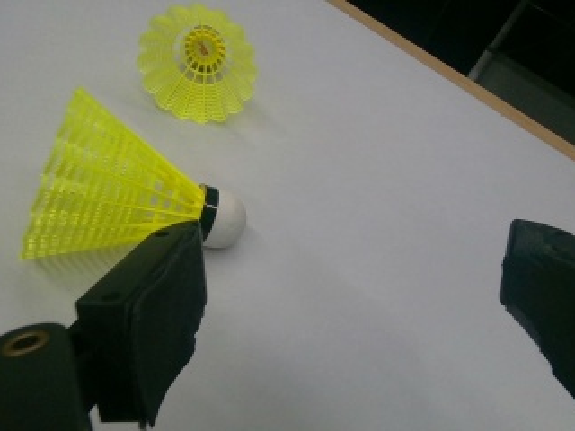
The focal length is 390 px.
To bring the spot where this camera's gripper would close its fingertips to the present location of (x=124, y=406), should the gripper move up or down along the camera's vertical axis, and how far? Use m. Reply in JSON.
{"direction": "down", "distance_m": 0.024}

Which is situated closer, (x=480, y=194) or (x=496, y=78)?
(x=480, y=194)

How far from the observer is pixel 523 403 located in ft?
0.58

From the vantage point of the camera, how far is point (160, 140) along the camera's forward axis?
8.69 inches

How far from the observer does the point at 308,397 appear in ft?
0.50

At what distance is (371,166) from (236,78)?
10.3 centimetres

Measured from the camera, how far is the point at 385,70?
14.40 inches

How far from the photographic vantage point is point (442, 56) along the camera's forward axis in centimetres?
163.5

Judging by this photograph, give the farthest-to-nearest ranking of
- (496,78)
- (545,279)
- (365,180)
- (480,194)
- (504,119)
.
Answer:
(496,78), (504,119), (480,194), (365,180), (545,279)

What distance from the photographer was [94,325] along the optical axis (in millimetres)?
65

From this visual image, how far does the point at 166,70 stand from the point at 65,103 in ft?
0.19

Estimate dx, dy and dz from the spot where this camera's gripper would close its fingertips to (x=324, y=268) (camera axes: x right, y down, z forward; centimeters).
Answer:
(0.1, 1.8, 8.3)

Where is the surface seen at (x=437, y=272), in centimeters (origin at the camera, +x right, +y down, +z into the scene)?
(8.5, 3.2, 21.5)

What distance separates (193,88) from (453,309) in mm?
205

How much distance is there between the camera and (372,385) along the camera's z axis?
0.533 ft

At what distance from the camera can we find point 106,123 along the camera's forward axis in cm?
14.3

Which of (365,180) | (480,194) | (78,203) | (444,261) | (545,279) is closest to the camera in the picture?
(545,279)

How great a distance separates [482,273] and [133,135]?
0.20 m

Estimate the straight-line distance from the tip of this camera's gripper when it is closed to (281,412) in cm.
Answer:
7.7

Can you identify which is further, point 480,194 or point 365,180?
point 480,194

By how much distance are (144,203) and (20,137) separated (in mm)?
94

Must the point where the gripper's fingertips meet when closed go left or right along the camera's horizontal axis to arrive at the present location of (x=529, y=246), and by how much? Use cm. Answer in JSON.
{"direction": "right", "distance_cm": 3.5}

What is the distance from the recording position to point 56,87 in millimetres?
226

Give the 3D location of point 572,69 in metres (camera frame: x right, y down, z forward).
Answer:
(1.070, -0.551, 1.376)

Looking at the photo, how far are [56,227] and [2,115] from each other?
0.343 feet

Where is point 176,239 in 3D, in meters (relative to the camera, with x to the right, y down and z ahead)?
(-0.024, 0.005, 0.087)
